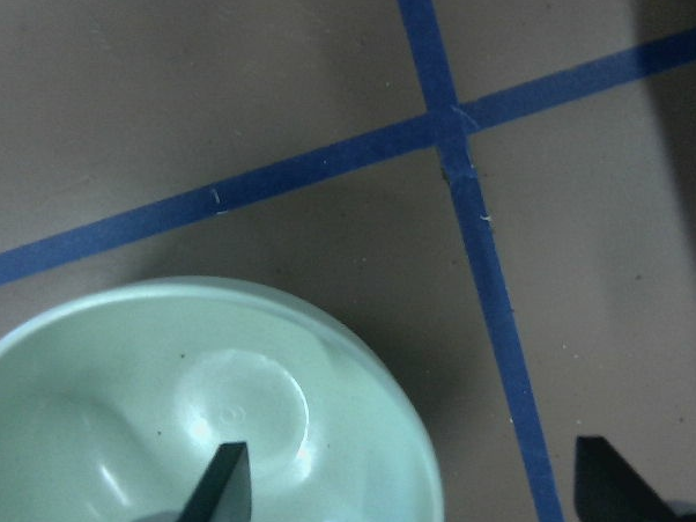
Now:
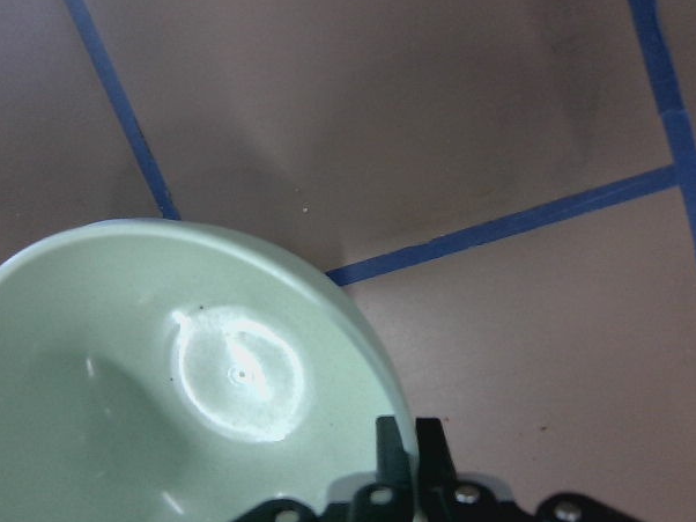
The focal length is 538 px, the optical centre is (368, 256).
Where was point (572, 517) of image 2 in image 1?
on the gripper
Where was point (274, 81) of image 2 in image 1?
out of view
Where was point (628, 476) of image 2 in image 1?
out of view
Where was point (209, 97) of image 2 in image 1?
out of view
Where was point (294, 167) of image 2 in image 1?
out of view
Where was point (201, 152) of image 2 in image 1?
out of view
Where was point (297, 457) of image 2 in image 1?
out of view
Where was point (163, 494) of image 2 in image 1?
out of view
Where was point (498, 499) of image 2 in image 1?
on the gripper
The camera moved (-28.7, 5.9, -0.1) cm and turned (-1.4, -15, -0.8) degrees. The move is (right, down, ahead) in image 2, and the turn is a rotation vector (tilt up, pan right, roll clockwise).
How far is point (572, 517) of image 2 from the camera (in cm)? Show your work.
Same point in image 1: it moves with the camera, so can't triangulate
Estimated depth ≈ 10.2 cm
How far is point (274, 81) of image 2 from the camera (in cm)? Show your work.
Same point in image 1: out of view, so can't triangulate
Estimated depth ≈ 25.8 cm
